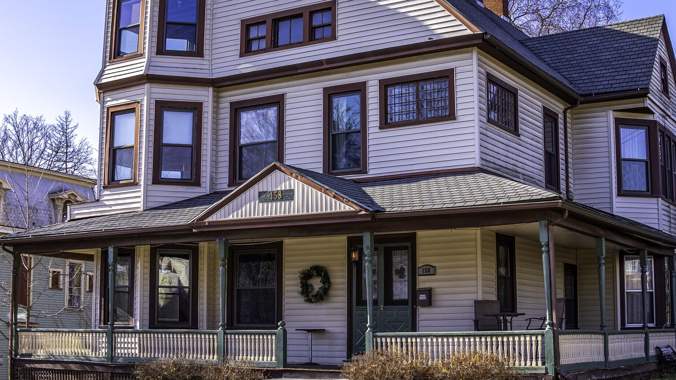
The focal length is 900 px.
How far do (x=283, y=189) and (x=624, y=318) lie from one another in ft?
28.4

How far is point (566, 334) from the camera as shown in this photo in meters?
14.1

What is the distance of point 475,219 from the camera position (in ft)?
47.9

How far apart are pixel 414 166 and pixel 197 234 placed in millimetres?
4343

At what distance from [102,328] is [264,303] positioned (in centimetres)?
330

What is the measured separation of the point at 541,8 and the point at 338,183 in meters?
27.3

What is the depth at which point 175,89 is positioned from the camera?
2019 cm

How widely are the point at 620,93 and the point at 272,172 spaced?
8516 millimetres

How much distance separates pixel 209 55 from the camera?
2044 centimetres

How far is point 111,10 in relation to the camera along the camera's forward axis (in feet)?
69.9

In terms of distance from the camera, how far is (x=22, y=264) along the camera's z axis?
31.8 meters

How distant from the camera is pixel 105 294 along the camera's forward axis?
66.4 feet

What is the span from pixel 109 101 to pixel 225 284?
623cm

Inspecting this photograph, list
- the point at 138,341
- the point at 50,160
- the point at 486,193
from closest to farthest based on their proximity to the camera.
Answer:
1. the point at 486,193
2. the point at 138,341
3. the point at 50,160

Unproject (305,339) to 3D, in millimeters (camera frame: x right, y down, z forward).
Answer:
(-632, 2944, 18036)

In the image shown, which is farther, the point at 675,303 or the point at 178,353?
the point at 675,303

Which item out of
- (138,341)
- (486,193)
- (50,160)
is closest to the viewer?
(486,193)

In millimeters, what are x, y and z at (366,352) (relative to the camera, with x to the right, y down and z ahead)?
(470, 2605, 14552)

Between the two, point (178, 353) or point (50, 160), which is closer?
point (178, 353)

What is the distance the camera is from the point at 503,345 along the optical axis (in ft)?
45.5

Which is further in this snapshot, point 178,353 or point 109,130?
point 109,130

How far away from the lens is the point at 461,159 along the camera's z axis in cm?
1684

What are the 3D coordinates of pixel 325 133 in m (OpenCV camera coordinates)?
(-0.25, -1.16, 18.65)
